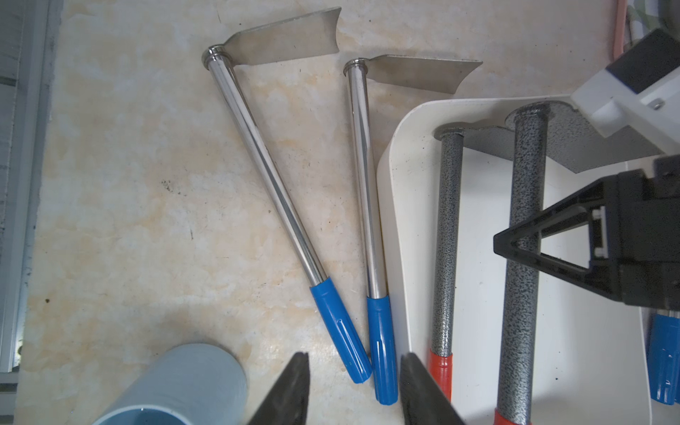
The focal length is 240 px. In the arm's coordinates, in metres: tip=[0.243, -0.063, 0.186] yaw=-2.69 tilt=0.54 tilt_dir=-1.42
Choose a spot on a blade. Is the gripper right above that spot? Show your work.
Blade: pixel (298, 37)
Spot straight below the gripper: (318, 277)
Gap right in the picture ≈ -0.020 m
Gap up in the picture ≈ 0.229 m
Picture right, in the arm's axes = (cos(yaw), sin(yaw)) = (cos(-2.69), sin(-2.69)) = (-0.900, -0.436)
Picture up, in the arm's axes = (-sin(yaw), cos(yaw)) = (0.436, -0.900)
Move = gap right × picture right + gap up × picture up = -0.020 × (-0.900, -0.436) + 0.229 × (0.436, -0.900) = (0.118, -0.197) m
Target = tip + move = (0.243, -0.063) + (0.118, -0.197) = (0.361, -0.260) m
Length of the move = √(0.118² + (-0.197)²) = 0.230 m
Lined up (within 0.02 m)? 0.230 ≥ 0.02, so no
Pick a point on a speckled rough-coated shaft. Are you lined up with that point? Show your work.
Speckled rough-coated shaft: pixel (452, 139)
Spot straight below the gripper: (318, 277)
Gap right in the picture ≈ 0.134 m
Gap up in the picture ≈ 0.133 m
Picture right, in the arm's axes = (cos(yaw), sin(yaw)) = (cos(-2.69), sin(-2.69)) = (-0.900, -0.436)
Picture up, in the arm's axes = (-sin(yaw), cos(yaw)) = (0.436, -0.900)
Move = gap right × picture right + gap up × picture up = 0.134 × (-0.900, -0.436) + 0.133 × (0.436, -0.900) = (-0.063, -0.178) m
Target = tip + move = (0.243, -0.063) + (-0.063, -0.178) = (0.180, -0.241) m
Length of the move = √((-0.063)² + (-0.178)²) = 0.189 m
Lined up (within 0.02 m)? 0.189 ≥ 0.02, so no
